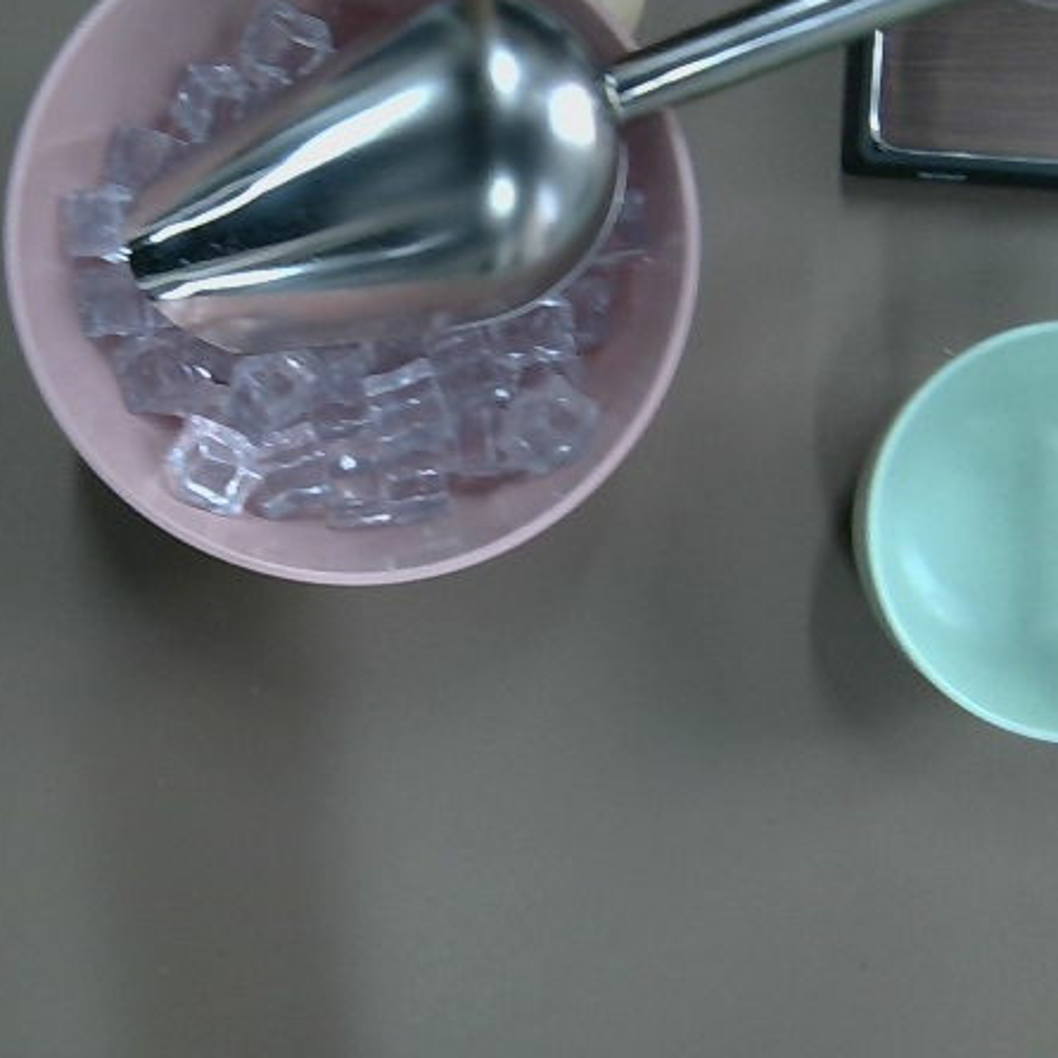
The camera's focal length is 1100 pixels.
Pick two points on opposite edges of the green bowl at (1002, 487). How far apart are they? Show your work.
Real size ≈ 12.4 cm
Opposite edges: (997, 335), (997, 724)
Apparent size = 724 - 335 = 389 px
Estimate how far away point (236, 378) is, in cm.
35.0
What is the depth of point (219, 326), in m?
0.34
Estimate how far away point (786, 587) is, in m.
0.40
